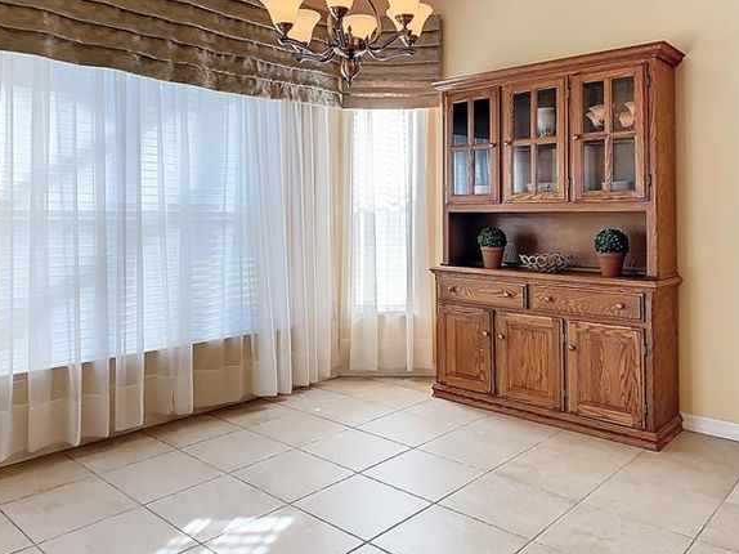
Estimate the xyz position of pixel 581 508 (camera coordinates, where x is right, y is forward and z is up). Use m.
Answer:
(0.81, 2.65, -0.89)

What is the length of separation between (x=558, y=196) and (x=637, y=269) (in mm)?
596

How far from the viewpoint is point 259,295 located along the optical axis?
3.85 metres

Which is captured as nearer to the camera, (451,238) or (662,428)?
(662,428)

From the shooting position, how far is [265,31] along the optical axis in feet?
12.2

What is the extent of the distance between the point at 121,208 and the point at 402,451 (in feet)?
6.02

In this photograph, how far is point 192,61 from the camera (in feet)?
10.9

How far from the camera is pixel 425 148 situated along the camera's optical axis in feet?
14.2

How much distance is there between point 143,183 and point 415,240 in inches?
75.6

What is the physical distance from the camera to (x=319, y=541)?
2.36 m

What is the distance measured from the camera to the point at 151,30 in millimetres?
3118

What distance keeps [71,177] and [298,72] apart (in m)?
1.64

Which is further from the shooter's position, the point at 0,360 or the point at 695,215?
the point at 695,215

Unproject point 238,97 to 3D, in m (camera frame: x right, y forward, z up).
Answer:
(-0.77, 3.63, 1.06)

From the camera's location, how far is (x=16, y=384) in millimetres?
2882

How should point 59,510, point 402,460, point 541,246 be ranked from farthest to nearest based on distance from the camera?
point 541,246
point 402,460
point 59,510

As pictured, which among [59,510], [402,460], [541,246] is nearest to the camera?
[59,510]

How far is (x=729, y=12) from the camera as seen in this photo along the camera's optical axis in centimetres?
323

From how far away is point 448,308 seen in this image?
13.1 ft

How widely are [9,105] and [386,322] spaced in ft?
8.94

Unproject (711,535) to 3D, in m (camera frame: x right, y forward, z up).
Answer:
(1.20, 2.46, -0.90)

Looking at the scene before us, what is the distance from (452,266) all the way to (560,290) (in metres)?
0.76

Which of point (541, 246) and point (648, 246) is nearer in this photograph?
point (648, 246)
